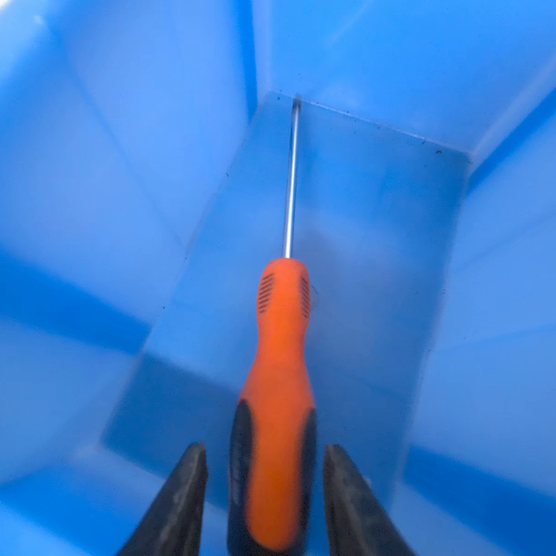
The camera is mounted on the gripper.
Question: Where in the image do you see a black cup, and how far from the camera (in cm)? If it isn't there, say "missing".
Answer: missing

Question: Which way should I jog the tool to line it up with the blue bin at (549,242), left or right? If it isn't there, say "missing".
Answer: right

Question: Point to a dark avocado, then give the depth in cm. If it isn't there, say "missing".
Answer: missing

